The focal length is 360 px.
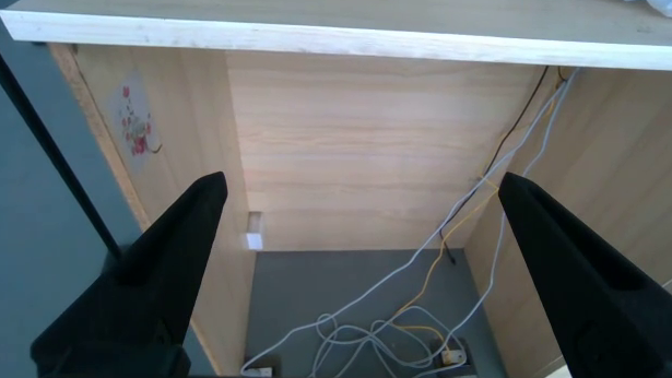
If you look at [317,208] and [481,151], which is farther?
[317,208]

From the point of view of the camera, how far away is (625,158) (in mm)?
674

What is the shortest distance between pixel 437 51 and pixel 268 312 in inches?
38.98

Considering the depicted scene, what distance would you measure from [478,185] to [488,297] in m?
0.355

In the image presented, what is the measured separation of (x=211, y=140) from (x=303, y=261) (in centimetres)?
65.8

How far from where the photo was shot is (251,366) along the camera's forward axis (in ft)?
3.255

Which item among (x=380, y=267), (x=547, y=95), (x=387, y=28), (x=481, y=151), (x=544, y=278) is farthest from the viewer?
(x=380, y=267)

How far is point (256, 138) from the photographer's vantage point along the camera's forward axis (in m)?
0.885

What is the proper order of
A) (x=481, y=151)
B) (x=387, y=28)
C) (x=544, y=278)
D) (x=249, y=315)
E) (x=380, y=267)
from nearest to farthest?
(x=544, y=278)
(x=387, y=28)
(x=481, y=151)
(x=249, y=315)
(x=380, y=267)

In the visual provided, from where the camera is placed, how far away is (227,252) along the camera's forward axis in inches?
31.00

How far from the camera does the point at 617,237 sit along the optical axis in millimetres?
691

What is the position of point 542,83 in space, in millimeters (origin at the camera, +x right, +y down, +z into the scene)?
(466, -237, 830)

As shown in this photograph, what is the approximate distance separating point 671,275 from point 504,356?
22.02 inches

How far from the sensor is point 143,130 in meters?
0.373

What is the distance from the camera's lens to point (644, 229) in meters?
0.640

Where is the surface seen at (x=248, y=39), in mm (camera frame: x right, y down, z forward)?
(-54, -93, 233)

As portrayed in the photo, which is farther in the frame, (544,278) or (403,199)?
(403,199)

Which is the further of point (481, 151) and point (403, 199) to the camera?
point (403, 199)

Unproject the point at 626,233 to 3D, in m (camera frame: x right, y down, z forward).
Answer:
(0.537, 0.082, 0.672)

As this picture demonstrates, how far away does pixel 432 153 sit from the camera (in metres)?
0.962

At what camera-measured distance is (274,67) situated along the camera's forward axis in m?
0.764

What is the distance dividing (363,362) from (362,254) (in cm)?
34.0

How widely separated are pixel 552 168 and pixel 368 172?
0.438 meters
